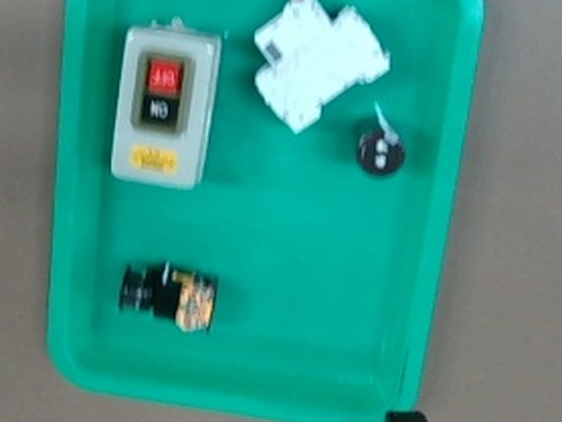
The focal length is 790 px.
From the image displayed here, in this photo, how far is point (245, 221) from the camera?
55.5 cm

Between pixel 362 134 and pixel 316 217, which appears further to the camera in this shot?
pixel 316 217

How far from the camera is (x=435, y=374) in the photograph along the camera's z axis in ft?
1.925

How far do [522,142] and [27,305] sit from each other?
14.66 inches

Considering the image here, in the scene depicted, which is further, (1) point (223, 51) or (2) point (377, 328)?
(2) point (377, 328)

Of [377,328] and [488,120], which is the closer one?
[488,120]

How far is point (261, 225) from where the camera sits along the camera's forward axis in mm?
555

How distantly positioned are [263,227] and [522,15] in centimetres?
22.1

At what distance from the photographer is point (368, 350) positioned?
582 millimetres

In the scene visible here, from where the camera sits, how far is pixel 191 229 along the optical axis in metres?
0.559

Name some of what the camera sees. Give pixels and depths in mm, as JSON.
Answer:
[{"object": "green tray", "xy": [261, 356], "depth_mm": 588}]

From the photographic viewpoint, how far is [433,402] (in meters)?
0.594

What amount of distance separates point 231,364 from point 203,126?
0.194m

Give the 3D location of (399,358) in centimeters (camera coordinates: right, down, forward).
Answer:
(8.0, 10.0, 56.3)

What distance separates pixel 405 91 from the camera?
0.521 meters

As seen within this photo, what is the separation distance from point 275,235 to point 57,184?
0.156 metres

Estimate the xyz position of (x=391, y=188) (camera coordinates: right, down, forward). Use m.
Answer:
(0.074, -0.016, 0.543)

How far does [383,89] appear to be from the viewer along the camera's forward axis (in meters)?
0.521
